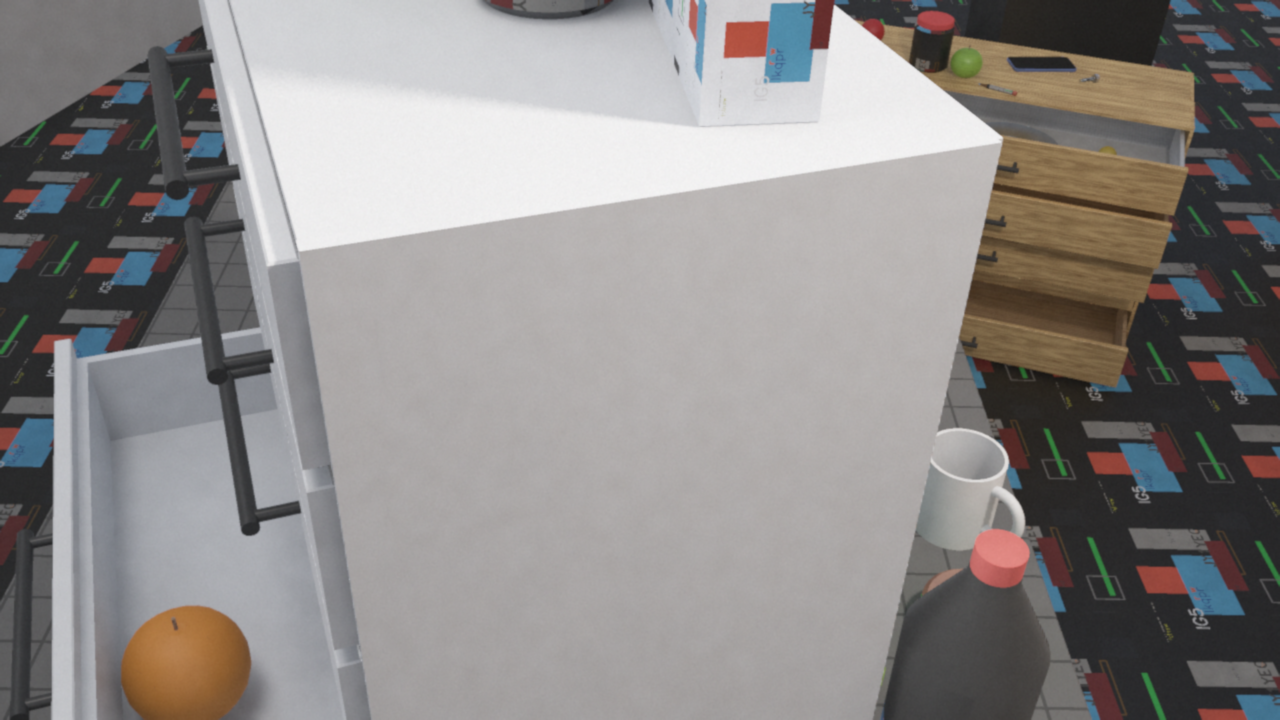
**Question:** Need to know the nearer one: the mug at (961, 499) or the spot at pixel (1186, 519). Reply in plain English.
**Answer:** I'd say the mug at (961, 499).

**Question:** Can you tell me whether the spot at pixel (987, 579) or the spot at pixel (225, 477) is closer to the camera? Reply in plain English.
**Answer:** Going with the spot at pixel (987, 579).

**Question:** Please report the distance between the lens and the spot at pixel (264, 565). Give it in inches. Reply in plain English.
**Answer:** 36.8 inches or so.

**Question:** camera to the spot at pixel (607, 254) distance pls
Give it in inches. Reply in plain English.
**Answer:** Approximately 19.6 inches.

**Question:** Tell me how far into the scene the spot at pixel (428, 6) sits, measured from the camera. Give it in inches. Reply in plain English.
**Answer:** Depth: 25.2 inches.

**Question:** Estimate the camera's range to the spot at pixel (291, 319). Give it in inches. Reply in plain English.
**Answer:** Estimated at 18.8 inches.

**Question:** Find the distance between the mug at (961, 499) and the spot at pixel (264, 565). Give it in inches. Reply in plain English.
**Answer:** It's about 23.2 inches.

